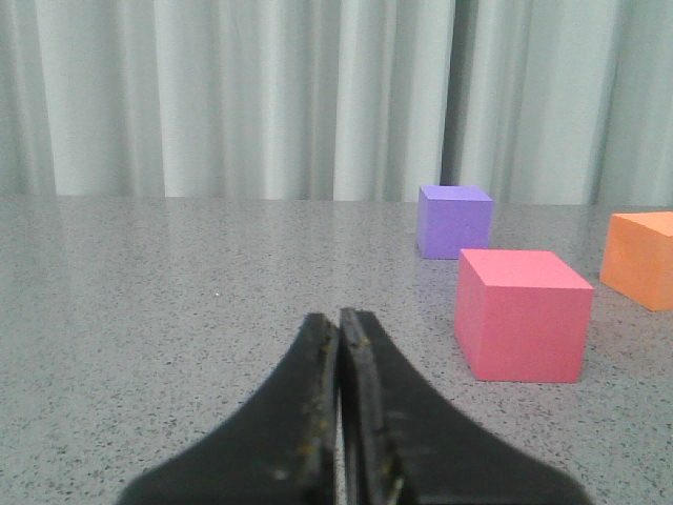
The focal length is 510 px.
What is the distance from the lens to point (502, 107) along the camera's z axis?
2.245ft

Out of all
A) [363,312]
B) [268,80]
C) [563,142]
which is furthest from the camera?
[563,142]

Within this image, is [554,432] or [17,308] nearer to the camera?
[554,432]

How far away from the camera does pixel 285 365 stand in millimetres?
89

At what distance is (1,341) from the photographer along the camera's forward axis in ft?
1.078

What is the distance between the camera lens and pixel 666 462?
241 mm

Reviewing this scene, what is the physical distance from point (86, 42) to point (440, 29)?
43.9cm

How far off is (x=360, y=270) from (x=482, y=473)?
39.9cm

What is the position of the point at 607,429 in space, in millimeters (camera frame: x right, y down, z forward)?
(136, 101, 262)

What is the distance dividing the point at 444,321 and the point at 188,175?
448 millimetres

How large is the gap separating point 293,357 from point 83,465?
0.190 metres

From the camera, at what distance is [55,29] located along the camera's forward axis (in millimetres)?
622

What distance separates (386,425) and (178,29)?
663 mm

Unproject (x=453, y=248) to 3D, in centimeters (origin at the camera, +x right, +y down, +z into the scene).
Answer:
(11.1, 1.9, 49.2)

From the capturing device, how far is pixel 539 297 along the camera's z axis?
284 millimetres

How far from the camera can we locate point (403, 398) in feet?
0.248

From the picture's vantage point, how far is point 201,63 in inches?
26.21

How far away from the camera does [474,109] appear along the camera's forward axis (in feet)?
2.229

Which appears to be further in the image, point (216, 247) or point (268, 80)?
point (268, 80)

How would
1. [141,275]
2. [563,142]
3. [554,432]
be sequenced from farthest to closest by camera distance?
[563,142] > [141,275] > [554,432]

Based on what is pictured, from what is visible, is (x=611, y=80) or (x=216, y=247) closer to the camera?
(x=216, y=247)

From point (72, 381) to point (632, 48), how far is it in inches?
29.01

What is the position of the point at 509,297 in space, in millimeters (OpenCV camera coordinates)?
(94, 37, 284)
